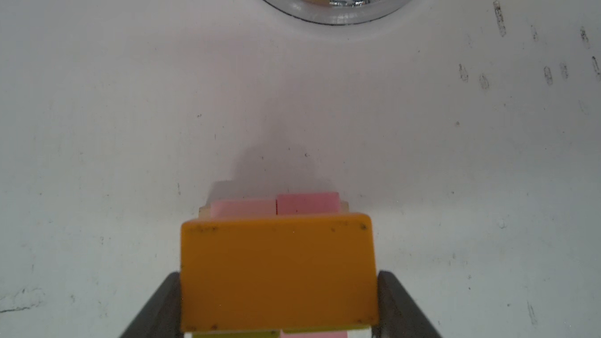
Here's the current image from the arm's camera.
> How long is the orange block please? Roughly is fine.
6 centimetres
